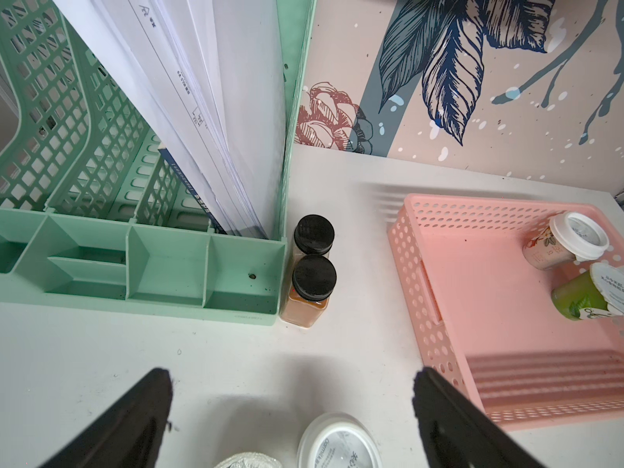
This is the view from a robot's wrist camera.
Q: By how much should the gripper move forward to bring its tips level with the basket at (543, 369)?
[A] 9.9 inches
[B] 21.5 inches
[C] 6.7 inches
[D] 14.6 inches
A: C
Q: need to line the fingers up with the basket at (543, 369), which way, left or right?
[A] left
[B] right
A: B
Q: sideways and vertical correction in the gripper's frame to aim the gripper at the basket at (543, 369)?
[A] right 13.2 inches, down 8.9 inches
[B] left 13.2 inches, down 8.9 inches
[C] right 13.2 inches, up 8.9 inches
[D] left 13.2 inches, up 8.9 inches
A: A
